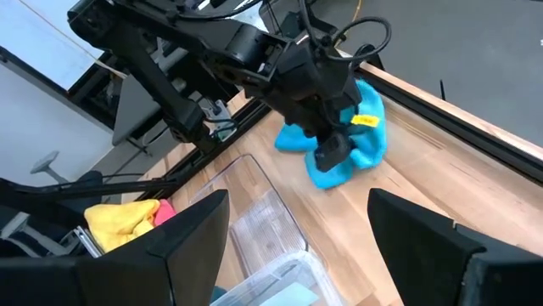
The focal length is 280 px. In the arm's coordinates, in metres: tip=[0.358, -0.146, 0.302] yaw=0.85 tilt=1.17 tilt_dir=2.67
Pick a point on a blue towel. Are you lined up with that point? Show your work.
Blue towel: pixel (368, 137)
Spot straight below the gripper: below the image
Gap right in the image ~ 0.007 m
Gap up in the image ~ 0.263 m
Image right, in the arm's axes = (cos(yaw), sin(yaw)) = (cos(0.85), sin(0.85)) = (0.660, 0.751)
Image up, in the arm's axes = (-sin(yaw), cos(yaw)) = (-0.751, 0.660)
Move = gap right * image right + gap up * image up = 0.007 * (0.660, 0.751) + 0.263 * (-0.751, 0.660) = (-0.193, 0.179) m
Target = tip + move = (0.358, -0.146) + (-0.193, 0.179) = (0.165, 0.033) m
Distance to move = sqrt((-0.193)**2 + 0.179**2) = 0.263 m
Lined up (within 0.02 m)? 0.263 >= 0.02, so no
